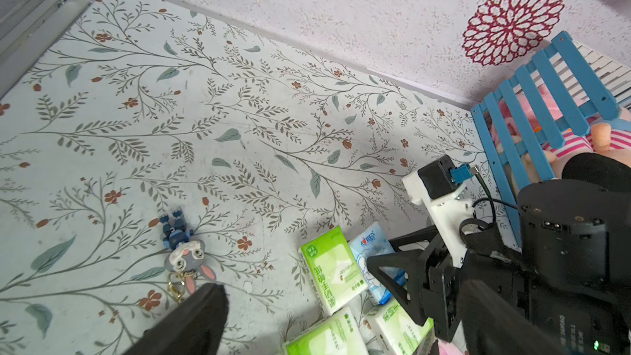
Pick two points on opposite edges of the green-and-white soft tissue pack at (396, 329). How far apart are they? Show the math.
True size ≈ 6.6 cm
Edge pixels: (370, 310), (417, 345)
Size in the image = √((417 − 370)² + (345 − 310)²) = 59 px
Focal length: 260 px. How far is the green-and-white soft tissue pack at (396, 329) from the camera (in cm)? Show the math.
Depth = focal length × true size / size in the image = 260 × 6.6 / 59 = 29.1 cm
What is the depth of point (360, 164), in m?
0.418
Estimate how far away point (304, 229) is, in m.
0.332
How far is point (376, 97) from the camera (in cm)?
51.1
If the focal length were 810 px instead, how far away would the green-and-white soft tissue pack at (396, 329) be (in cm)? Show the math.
Depth = focal length × true size / size in the image = 810 × 6.6 / 59 = 90.6 cm
